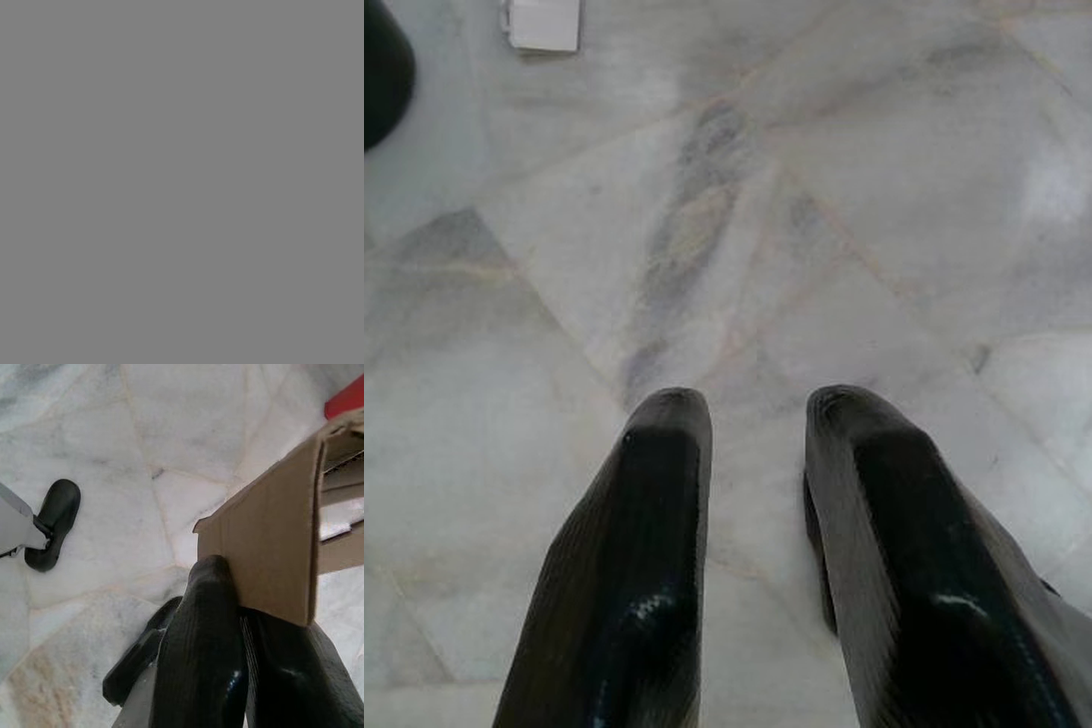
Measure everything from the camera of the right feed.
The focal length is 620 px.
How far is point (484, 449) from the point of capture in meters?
0.714

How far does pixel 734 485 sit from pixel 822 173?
14.67 inches

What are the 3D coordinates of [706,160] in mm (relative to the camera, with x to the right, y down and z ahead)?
(-26, -244, 747)

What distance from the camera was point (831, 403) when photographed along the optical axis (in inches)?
3.55

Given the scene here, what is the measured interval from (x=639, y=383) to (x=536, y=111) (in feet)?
1.257

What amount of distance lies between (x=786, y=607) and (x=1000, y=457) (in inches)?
10.79

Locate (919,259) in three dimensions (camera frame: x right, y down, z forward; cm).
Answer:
(21.5, -11.8, 70.3)

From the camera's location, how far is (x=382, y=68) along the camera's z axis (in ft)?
2.567

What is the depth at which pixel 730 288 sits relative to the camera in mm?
716

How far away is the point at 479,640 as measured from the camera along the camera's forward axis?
0.681m

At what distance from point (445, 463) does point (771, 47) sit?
2.085ft

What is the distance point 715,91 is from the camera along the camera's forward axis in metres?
0.763

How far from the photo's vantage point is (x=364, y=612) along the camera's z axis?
70.0 centimetres

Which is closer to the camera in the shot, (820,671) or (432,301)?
(820,671)

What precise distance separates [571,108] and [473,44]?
183 millimetres

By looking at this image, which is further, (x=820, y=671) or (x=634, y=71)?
(x=634, y=71)

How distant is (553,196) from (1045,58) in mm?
606

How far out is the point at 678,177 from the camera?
746mm

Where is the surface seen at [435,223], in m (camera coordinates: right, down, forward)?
(-0.374, -0.178, 0.785)

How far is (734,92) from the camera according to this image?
0.760 meters
